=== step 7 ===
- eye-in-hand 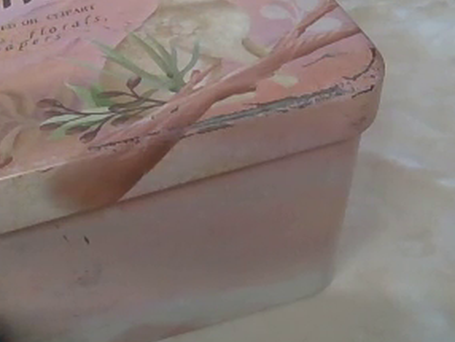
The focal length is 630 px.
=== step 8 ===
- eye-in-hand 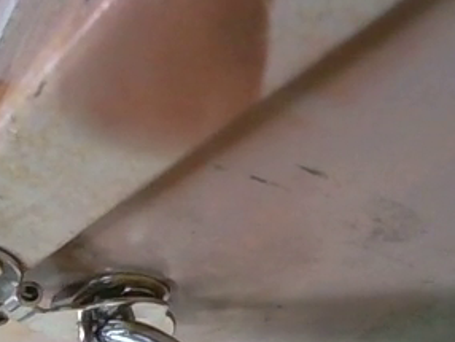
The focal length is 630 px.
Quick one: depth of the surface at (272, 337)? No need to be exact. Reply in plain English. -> Relative to the camera, the surface at (272, 337) sits at a depth of 11 centimetres.
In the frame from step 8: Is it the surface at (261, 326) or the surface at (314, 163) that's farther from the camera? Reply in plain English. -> Depth comparison of the surface at (261, 326) and the surface at (314, 163): the farther is the surface at (261, 326).
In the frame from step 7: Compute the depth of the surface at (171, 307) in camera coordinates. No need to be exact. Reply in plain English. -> Along the camera's viewing axis, the surface at (171, 307) is 18 centimetres out.
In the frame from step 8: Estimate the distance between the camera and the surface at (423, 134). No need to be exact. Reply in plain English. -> The surface at (423, 134) is at a depth of 6 centimetres.
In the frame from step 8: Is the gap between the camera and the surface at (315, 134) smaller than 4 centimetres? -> no
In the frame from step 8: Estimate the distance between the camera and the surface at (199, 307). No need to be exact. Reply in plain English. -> The surface at (199, 307) has a depth from the camera of 10 centimetres.
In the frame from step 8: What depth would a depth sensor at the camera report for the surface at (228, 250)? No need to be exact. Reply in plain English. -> The distance between the camera and the surface at (228, 250) comes out to 8 centimetres.
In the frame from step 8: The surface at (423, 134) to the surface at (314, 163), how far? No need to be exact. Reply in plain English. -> Straight-line distance, the surface at (423, 134) to the surface at (314, 163): 1 centimetre.
